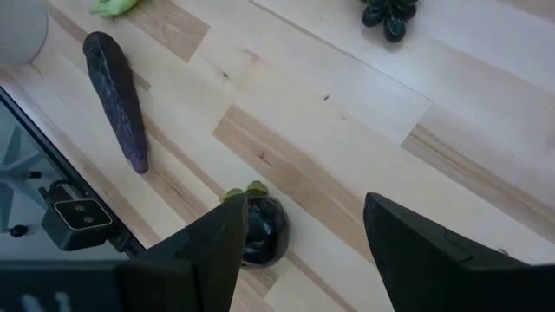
What would you say the width of the aubergine at 110,74 is? Approximately 3.6 cm
Along whichever side is longest, how long is the aubergine at 110,74? Approximately 15.3 cm
For the dark round fruit at 373,16 and the white pot at 23,17, whose distance to the camera is larger? The white pot
For this image, determine the depth of the small black box at 78,224. Approximately 27.2 cm
